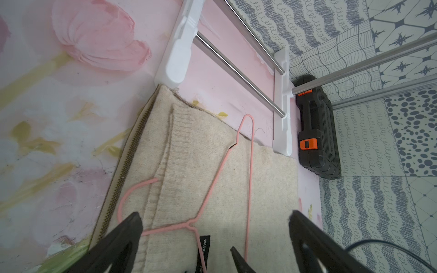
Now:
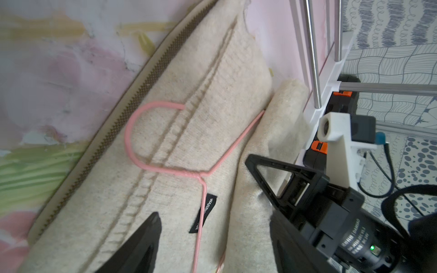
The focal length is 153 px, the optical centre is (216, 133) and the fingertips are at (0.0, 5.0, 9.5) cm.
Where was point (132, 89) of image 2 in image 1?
[113, 184]
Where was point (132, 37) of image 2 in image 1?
[104, 152]
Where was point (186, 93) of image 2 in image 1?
[152, 170]
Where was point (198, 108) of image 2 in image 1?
[165, 176]
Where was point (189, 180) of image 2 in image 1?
[178, 232]
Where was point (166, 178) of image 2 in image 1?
[157, 238]
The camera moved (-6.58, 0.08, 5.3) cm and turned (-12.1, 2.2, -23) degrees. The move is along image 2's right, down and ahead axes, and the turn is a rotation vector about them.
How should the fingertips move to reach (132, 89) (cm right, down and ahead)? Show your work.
Match in image 1: (113, 184)
Lens distortion: small
With the camera's turn undone = (113, 184) rotated by (12.1, -2.2, 23) degrees = (101, 107)
Shift in x = 101 − 132 = -31 px
Pixels from centre = 101 − 216 = -115 px
Depth = (focal length × move right − pixels from centre × move ahead) ÷ shift = (153 × (-6.58) − (-115) × 5.3) ÷ (-31) = (-1006.74 − (-609.5)) ÷ (-31) = -397.24 ÷ (-31) = 12.8 cm
Right of the camera ≈ -7.0 cm
Down from the camera ≈ -3.4 cm
Offset = (right, down, depth) − fingertips = (-7.0, -3.4, 12.8) − (0.0, 5.0, 9.5) = (-7.0, -8.4, 3.3) cm
If I closed now, would that point be between the fingertips? no
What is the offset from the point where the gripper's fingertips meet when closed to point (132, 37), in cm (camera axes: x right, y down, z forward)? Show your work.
Match in image 1: (104, 152)
Lens distortion: small, but non-square pixels can throw off triangulation
Estimated depth ≈ 12.6 cm
Right of the camera ≈ -6.9 cm
Down from the camera ≈ -7.3 cm
Offset = (right, down, depth) − fingertips = (-6.9, -7.3, 12.6) − (0.0, 5.0, 9.5) = (-6.9, -12.3, 3.1) cm
If I closed now, would that point be between the fingertips? no
